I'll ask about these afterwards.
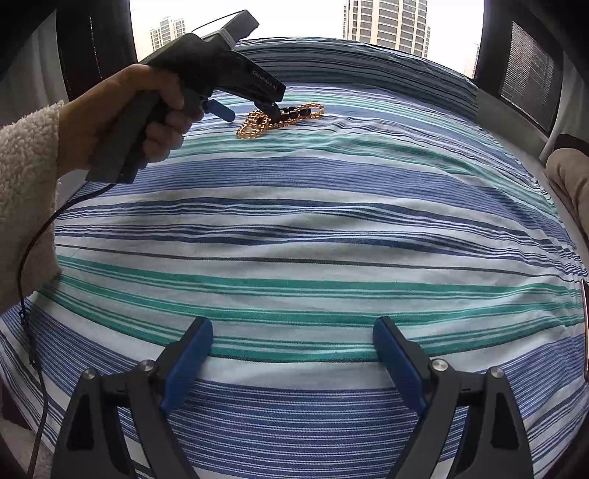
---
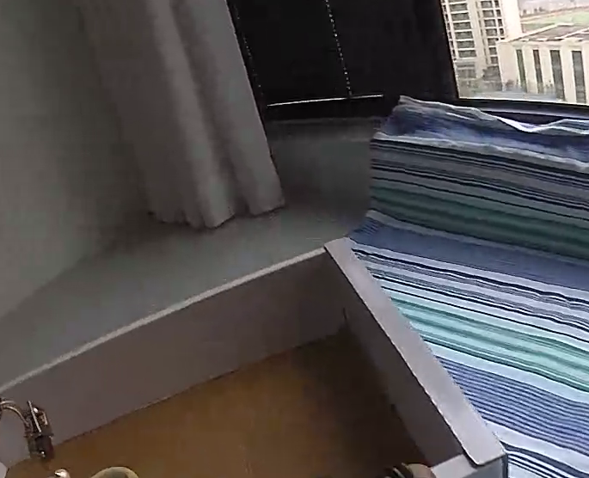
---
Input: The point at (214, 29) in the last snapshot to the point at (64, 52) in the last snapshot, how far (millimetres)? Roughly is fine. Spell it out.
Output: three hundred eighty-nine millimetres
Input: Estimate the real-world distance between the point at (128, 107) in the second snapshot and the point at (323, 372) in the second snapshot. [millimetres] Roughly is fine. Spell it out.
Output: seven hundred eight millimetres
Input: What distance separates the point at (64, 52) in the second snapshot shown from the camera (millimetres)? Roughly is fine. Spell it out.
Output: nine hundred eighty-five millimetres
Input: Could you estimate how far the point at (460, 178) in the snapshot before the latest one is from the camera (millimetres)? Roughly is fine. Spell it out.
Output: one hundred ninety-nine millimetres
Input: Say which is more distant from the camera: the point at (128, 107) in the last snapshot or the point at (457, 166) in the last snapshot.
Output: the point at (128, 107) in the last snapshot
